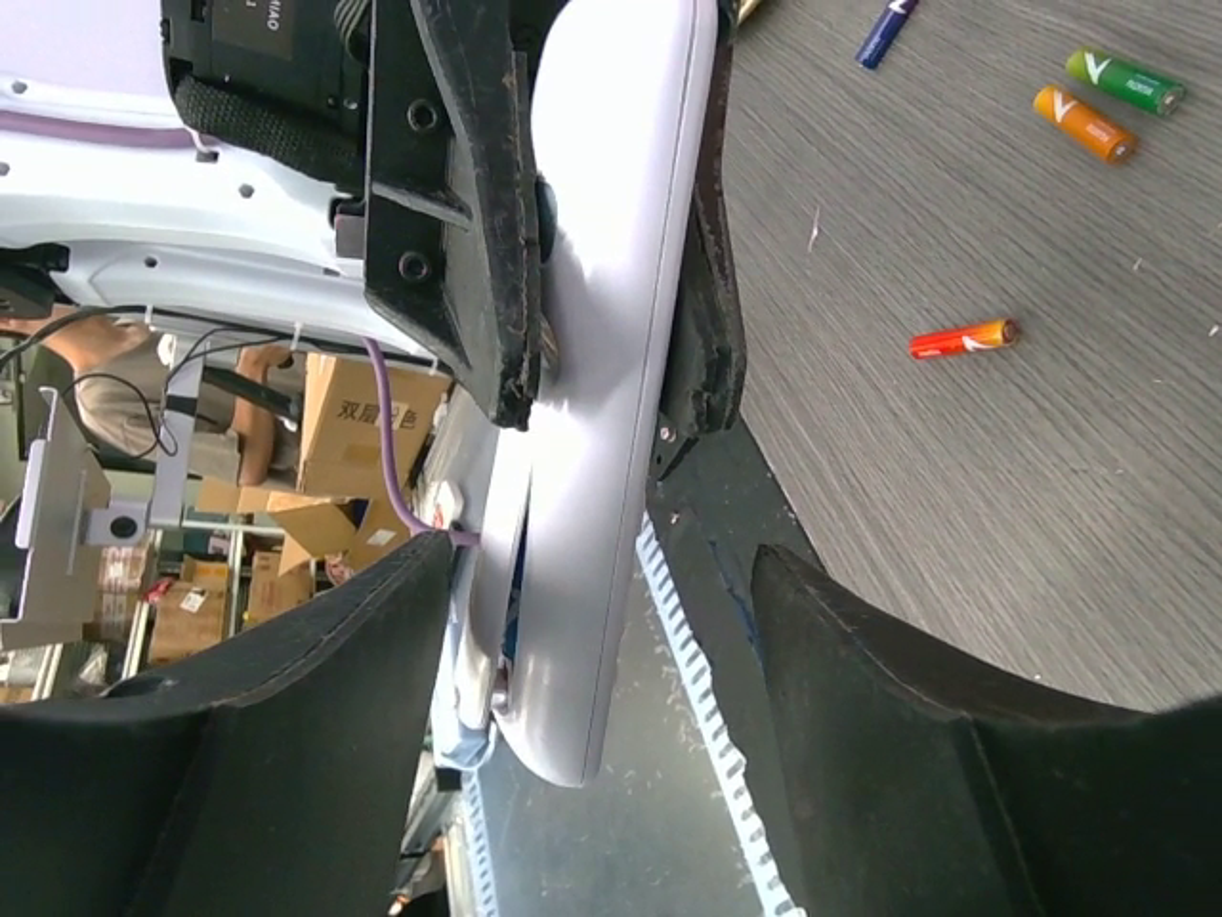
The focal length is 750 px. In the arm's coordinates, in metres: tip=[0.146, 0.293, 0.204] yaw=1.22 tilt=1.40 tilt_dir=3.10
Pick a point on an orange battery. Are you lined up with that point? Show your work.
Orange battery: pixel (1104, 138)
Where the gripper would land if it went straight down: (599, 548)
Error right in the image ≈ 0.036 m
Error up in the image ≈ 0.155 m
Image right, in the arm's axes = (cos(yaw), sin(yaw)) = (cos(1.22), sin(1.22)) = (0.344, 0.939)
Image up, in the arm's axes = (-sin(yaw), cos(yaw)) = (-0.939, 0.344)
Move = error right × image right + error up × image up = 0.036 × (0.344, 0.939) + 0.155 × (-0.939, 0.344) = (-0.133, 0.087) m
Goal = tip + move = (0.146, 0.293) + (-0.133, 0.087) = (0.013, 0.380) m
Distance to move = √((-0.133)² + 0.087²) = 0.159 m
Lined up (within 0.02 m)? 0.159 ≥ 0.02, so no
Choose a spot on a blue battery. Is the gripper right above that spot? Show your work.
Blue battery: pixel (881, 39)
Where the gripper would land if it went straight down: (599, 548)
Error right in the image ≈ -0.041 m (as if seen from straight overhead; perspective puts the point's pixel right of the landing spot)
Error up in the image ≈ 0.275 m
Image right, in the arm's axes = (cos(yaw), sin(yaw)) = (cos(1.22), sin(1.22)) = (0.344, 0.939)
Image up, in the arm's axes = (-sin(yaw), cos(yaw)) = (-0.939, 0.344)
Move = error right × image right + error up × image up = -0.041 × (0.344, 0.939) + 0.275 × (-0.939, 0.344) = (-0.272, 0.056) m
Goal = tip + move = (0.146, 0.293) + (-0.272, 0.056) = (-0.126, 0.349) m
Distance to move = √((-0.272)² + 0.056²) = 0.278 m
Lined up (within 0.02 m)? 0.278 ≥ 0.02, so no
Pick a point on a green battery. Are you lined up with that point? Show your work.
Green battery: pixel (1127, 81)
Where the gripper would land if it went straight down: (599, 548)
Error right in the image ≈ 0.047 m
Error up in the image ≈ 0.169 m
Image right, in the arm's axes = (cos(yaw), sin(yaw)) = (cos(1.22), sin(1.22)) = (0.344, 0.939)
Image up, in the arm's axes = (-sin(yaw), cos(yaw)) = (-0.939, 0.344)
Move = error right × image right + error up × image up = 0.047 × (0.344, 0.939) + 0.169 × (-0.939, 0.344) = (-0.143, 0.102) m
Goal = tip + move = (0.146, 0.293) + (-0.143, 0.102) = (0.003, 0.395) m
Distance to move = √((-0.143)² + 0.102²) = 0.176 m
Lined up (within 0.02 m)? 0.176 ≥ 0.02, so no
